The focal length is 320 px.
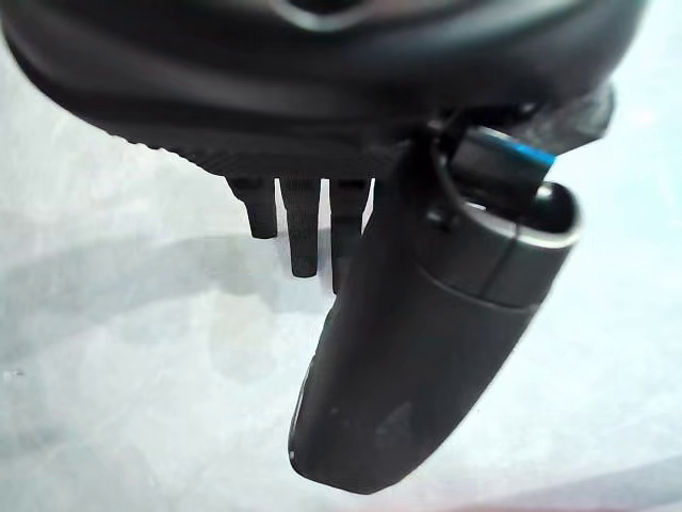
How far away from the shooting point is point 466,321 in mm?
61

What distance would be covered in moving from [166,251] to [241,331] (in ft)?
0.251

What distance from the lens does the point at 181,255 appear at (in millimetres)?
220

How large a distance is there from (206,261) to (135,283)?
0.212ft

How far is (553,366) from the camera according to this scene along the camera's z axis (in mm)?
166

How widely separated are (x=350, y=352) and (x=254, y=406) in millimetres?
178

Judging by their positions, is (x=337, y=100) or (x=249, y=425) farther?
(x=249, y=425)

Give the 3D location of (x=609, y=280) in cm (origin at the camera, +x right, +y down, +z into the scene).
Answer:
(12.8, 0.6, 15.4)

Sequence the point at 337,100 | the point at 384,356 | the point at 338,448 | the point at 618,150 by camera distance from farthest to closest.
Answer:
1. the point at 618,150
2. the point at 338,448
3. the point at 384,356
4. the point at 337,100

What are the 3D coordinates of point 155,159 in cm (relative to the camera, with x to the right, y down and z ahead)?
(-12.4, -7.1, 21.2)

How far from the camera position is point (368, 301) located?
0.069 metres

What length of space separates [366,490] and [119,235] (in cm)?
23.1

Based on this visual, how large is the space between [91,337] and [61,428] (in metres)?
0.108

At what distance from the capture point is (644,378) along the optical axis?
156 mm

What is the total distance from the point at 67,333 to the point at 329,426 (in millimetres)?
283

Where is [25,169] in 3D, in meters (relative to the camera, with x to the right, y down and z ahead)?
(-0.246, -0.076, 0.247)

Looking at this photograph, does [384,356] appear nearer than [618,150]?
Yes

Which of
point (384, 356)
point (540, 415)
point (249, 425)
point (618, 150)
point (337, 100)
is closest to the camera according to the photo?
point (337, 100)

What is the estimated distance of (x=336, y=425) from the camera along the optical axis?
0.088 metres

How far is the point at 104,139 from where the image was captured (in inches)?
8.67

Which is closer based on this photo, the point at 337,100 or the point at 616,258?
the point at 337,100

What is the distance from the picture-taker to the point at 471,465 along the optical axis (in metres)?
0.187

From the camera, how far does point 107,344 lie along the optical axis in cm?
25.3
